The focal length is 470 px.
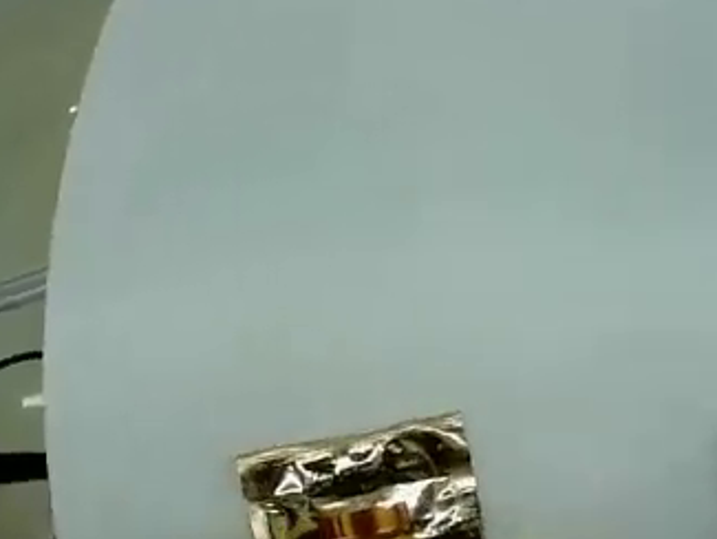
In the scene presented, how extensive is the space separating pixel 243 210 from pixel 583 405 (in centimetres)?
11.5

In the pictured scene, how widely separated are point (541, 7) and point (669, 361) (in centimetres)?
15.6

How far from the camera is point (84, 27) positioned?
124.7 centimetres

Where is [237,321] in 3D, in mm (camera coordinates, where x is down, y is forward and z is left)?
(14, 127, 34)

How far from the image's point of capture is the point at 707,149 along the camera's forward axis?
0.150 meters

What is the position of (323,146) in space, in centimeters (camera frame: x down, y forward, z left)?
(-3.9, 14.6, 1.1)

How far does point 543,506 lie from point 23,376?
3.770ft

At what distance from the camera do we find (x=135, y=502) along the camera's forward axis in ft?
0.358

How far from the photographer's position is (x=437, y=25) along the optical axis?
167 mm

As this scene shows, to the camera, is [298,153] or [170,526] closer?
[170,526]

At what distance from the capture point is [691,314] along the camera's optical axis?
0.126 metres

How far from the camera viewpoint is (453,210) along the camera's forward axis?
0.138 meters

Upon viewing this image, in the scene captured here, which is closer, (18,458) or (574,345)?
(574,345)

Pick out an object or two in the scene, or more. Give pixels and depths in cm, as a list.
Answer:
- white desk (523, 129): 14.9 cm
- shiny gold sachet (365, 533): 10.4 cm

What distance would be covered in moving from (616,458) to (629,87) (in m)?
0.144

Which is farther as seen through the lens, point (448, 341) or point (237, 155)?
point (237, 155)

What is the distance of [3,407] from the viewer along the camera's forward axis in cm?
84.7

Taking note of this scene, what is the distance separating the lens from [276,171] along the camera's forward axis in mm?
143
